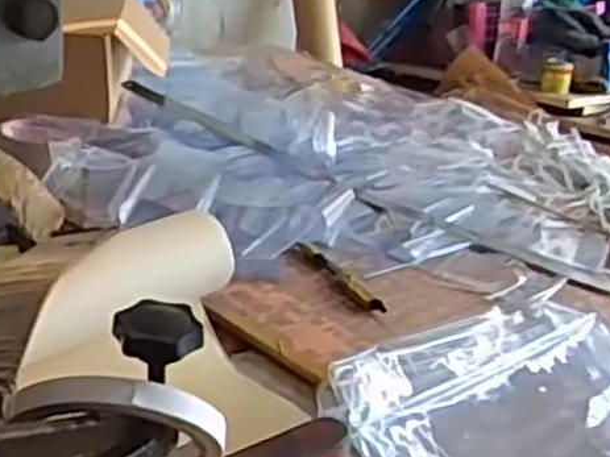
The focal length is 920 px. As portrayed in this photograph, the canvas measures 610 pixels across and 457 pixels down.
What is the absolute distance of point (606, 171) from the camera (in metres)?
1.130

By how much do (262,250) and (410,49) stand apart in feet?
4.433

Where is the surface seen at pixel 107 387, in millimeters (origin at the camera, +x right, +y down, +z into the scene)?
(-80, 64, 360)

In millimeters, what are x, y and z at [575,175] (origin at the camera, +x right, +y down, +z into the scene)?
(321, -60, 1125)

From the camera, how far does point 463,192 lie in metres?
1.025

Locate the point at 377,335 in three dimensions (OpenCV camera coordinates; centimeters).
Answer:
(5.8, 8.7, 74.0)

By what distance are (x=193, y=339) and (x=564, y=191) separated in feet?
2.645

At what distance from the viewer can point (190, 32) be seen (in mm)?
1720

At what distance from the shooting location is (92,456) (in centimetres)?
35.6

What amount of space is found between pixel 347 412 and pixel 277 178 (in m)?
0.438

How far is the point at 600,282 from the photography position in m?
0.869

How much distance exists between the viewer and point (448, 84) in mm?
1963

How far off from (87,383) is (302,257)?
475 millimetres

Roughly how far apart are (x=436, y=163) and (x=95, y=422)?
0.829 meters

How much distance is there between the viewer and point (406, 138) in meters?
1.165

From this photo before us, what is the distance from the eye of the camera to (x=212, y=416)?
0.386 meters

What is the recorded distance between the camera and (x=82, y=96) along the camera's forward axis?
3.214 ft
